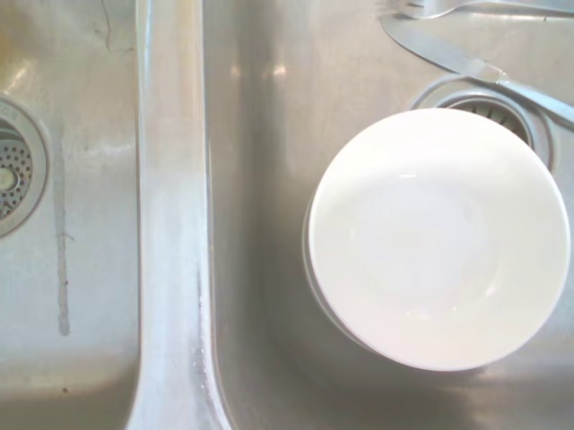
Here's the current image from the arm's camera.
**Question:** Locate a bowl and estimate the distance from the camera (mm). (Use "null" if it's out of view.)
**Answer:** <440, 236>, 322 mm

**Question:** the depth at the point at <525, 300>, in mm? A rough figure will do.
**Answer:** Somewhere near 306 mm.

**Question:** Order the divider at <171, 223> and the point at <553, 287> by distance to the camera: which is closest? (Use "null" if it's out of view.)
**Answer:** The divider at <171, 223> sits closer.

